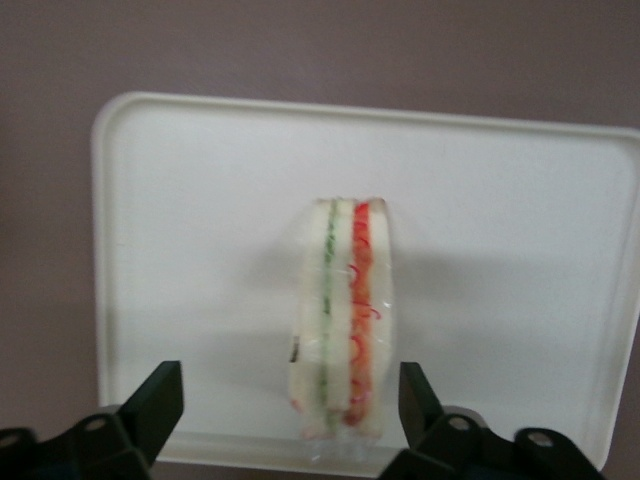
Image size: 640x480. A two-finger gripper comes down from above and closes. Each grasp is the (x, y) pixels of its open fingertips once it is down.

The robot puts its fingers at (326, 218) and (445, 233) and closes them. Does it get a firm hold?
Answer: No

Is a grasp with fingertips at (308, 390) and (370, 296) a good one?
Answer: No

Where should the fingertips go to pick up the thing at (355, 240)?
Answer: [[279, 310], [404, 321]]

